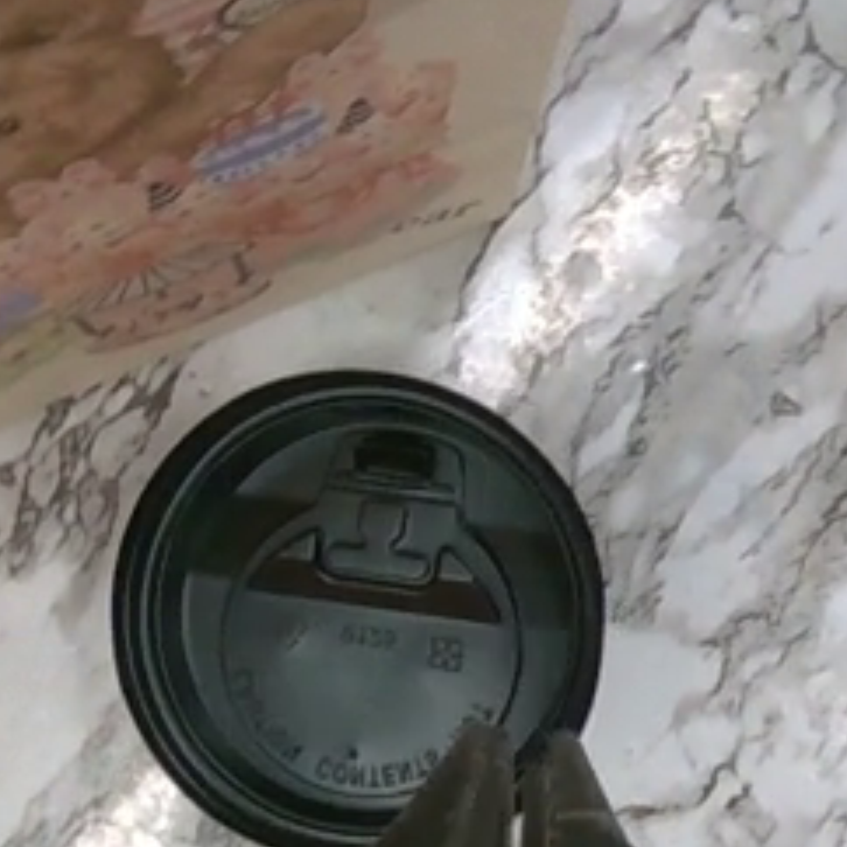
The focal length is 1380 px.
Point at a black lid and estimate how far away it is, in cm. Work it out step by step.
Position in the image: (351, 565)
Opposite edges: (135, 713), (560, 484)
Span in the image = √((560 − 135)² + (713 − 484)²) = 483 px
Actual span ≈ 9.1 cm
Distance from the camera = focal length × actual span ÷ span in the image = 1380 × 9.1 ÷ 483 = 26.0 cm
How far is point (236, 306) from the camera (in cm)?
26.5
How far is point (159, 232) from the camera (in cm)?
19.8
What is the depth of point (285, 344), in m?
0.28
